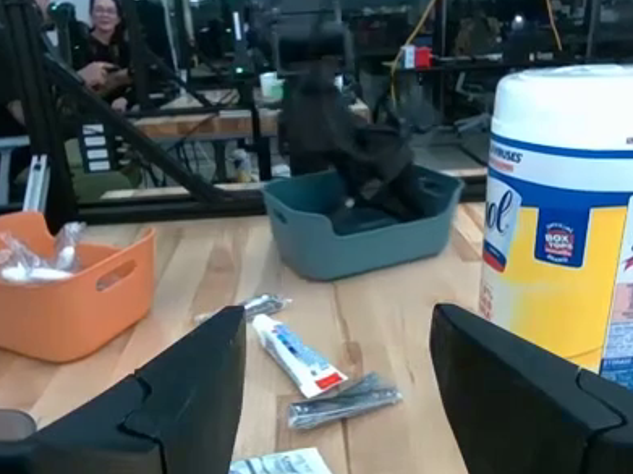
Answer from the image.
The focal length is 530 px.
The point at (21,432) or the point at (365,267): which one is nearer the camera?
the point at (21,432)

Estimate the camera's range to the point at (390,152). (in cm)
53.7 cm

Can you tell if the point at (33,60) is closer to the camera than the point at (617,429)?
nope

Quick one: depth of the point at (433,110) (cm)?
58.8 cm

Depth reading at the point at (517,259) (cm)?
27.9 cm

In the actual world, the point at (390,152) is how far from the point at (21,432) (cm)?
41.2 cm

